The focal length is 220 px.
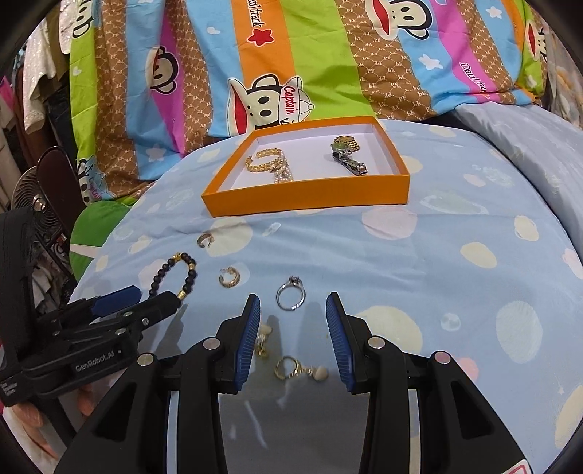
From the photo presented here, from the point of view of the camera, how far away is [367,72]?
389 millimetres

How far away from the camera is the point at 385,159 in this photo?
0.844 feet

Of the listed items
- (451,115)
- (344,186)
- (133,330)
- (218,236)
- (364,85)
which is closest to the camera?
(133,330)

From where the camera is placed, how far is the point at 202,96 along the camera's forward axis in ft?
1.683

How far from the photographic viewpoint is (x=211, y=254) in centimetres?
20.7

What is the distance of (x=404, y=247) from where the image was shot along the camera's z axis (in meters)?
0.160

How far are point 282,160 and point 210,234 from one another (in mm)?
143

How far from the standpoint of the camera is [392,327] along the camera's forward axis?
0.400 feet

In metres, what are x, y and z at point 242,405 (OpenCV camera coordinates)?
(-0.030, 0.096, 0.109)

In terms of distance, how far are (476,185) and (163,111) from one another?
78.1 cm

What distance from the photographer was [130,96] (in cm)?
39.2

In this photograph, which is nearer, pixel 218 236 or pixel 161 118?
pixel 218 236

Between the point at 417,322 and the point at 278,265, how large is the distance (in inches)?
4.37

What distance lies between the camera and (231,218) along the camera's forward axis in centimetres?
23.1

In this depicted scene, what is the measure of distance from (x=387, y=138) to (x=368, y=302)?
0.676 ft

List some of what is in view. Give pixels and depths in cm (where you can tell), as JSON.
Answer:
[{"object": "silver ring", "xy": [290, 294]}, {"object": "striped quilt", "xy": [321, 55], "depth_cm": 39.7}, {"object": "watch", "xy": [346, 155], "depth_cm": 27.1}]

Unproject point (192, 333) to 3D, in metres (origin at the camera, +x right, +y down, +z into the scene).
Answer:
(-0.076, 0.067, 0.151)

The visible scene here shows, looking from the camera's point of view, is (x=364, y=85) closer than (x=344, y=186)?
No
